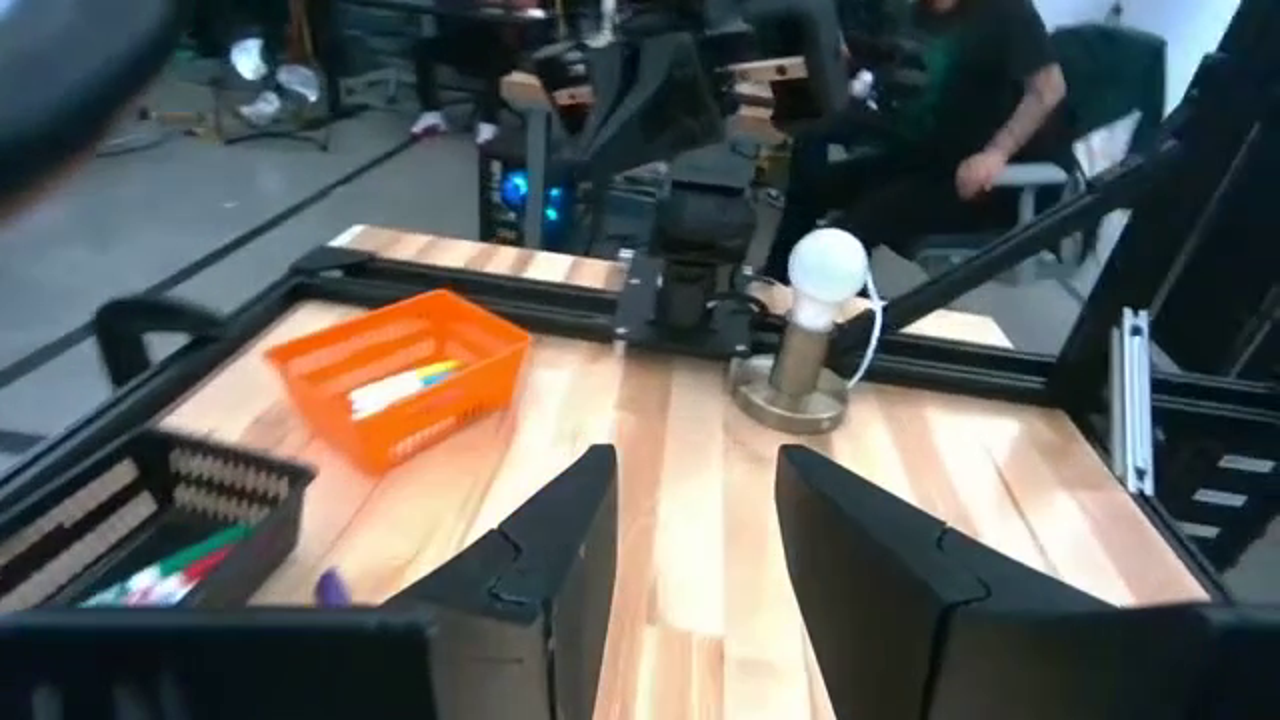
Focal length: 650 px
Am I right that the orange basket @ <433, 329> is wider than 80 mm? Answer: yes
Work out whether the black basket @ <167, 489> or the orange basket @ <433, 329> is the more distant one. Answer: orange basket
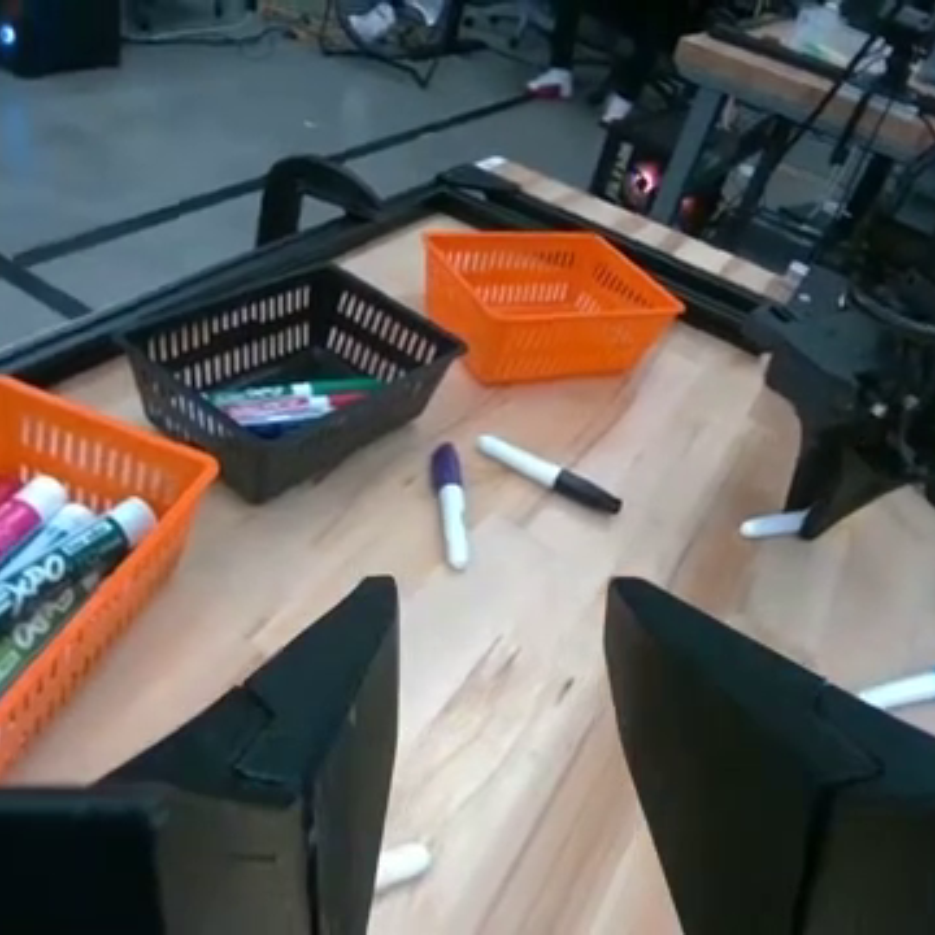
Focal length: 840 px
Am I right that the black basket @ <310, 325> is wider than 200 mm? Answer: no
